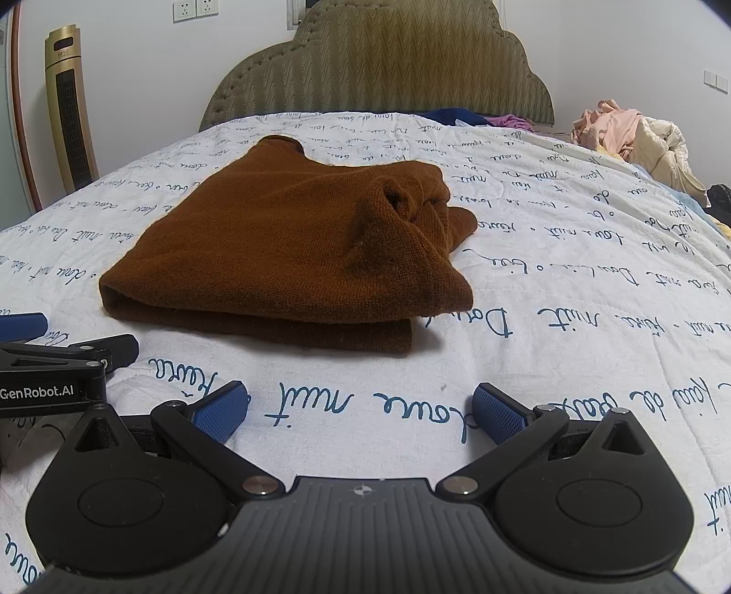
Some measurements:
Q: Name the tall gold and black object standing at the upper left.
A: A tower fan or heater
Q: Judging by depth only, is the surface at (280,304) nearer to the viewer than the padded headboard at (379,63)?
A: yes
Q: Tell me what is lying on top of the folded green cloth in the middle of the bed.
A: The folded cloth is brown, not green, and nothing is on it.
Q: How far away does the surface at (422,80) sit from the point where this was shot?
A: 129.5 centimetres
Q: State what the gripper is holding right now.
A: Nothing; its jaws are open and empty.
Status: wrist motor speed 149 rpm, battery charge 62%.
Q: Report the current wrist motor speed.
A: The wrist motor speed is 149 rpm.
